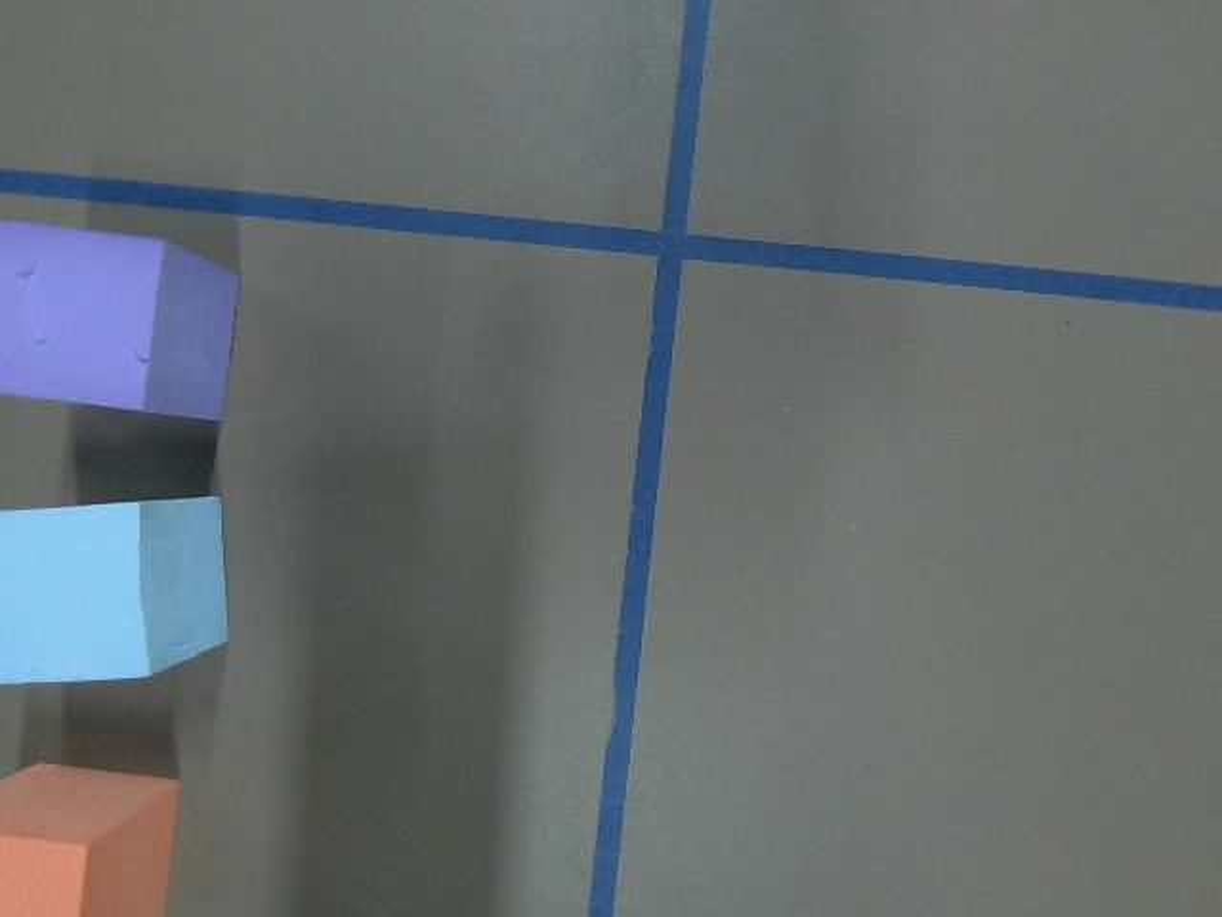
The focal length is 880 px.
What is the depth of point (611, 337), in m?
0.363
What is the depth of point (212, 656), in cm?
36.4
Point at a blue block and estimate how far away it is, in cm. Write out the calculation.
Position in the image: (105, 591)
Endpoints: (105, 505), (115, 680)
Apparent size = √((115 − 105)² + (680 − 505)²) = 175 px
Real size ≈ 5.9 cm
Distance from the camera = focal length × real size ÷ apparent size = 880 × 5.9 ÷ 175 = 29.7 cm
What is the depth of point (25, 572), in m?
0.294
